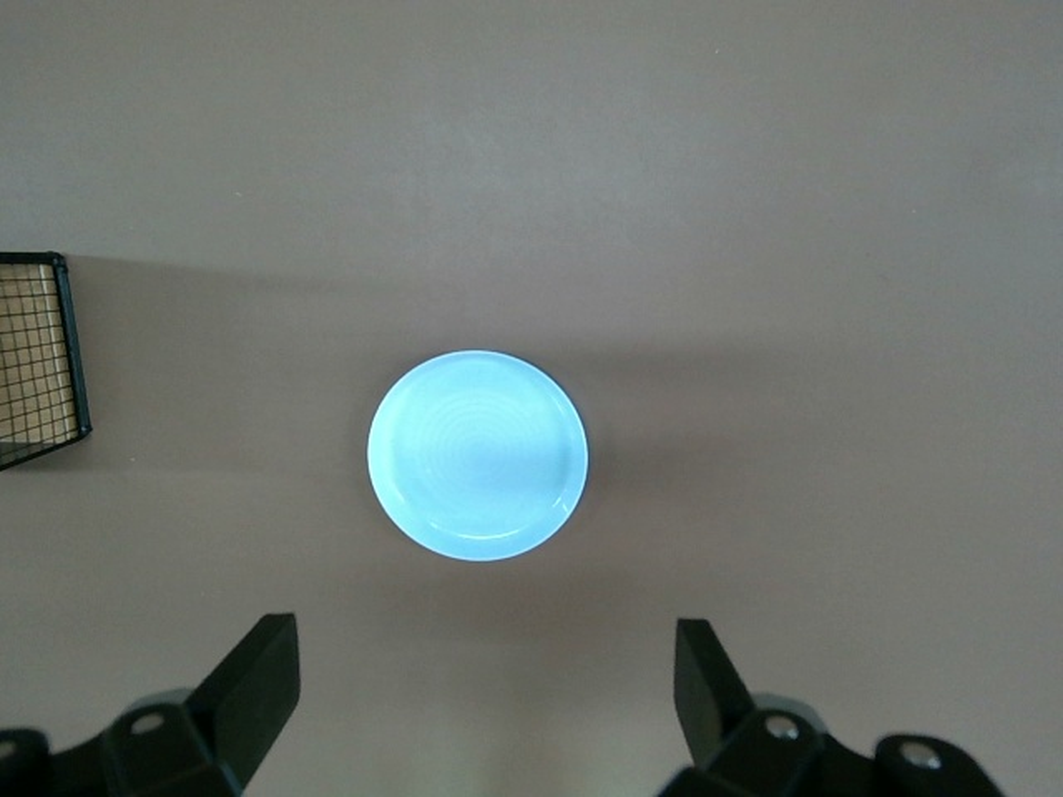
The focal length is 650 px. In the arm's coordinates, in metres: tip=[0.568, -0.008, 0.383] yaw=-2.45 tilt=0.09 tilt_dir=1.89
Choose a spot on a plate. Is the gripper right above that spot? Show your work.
Plate: pixel (477, 440)
Where the gripper would land: (532, 384)
Offset right in the image ≈ -0.047 m
Offset up in the image ≈ -0.049 m
Image right, in the arm's axes = (cos(yaw), sin(yaw)) = (cos(-2.45), sin(-2.45)) = (-0.770, -0.638)
Image up, in the arm's axes = (-sin(yaw), cos(yaw)) = (0.638, -0.770)
Move = offset right * image right + offset up * image up = -0.047 * (-0.770, -0.638) + (-0.049) * (0.638, -0.770) = (0.005, 0.068) m
Target = tip + move = (0.568, -0.008) + (0.005, 0.068) = (0.573, 0.060) m
Length of the move = sqrt(0.005^2 + 0.068^2) = 0.068 m
Lined up (within 0.02 m)? 0.068 >= 0.02, so no
